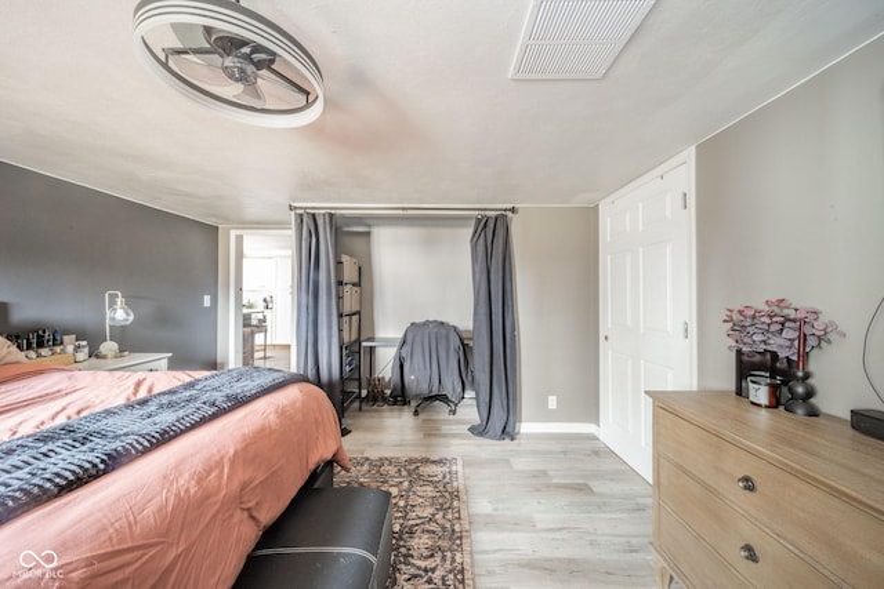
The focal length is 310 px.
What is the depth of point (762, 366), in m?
1.309
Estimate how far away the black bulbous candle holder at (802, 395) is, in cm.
115.0
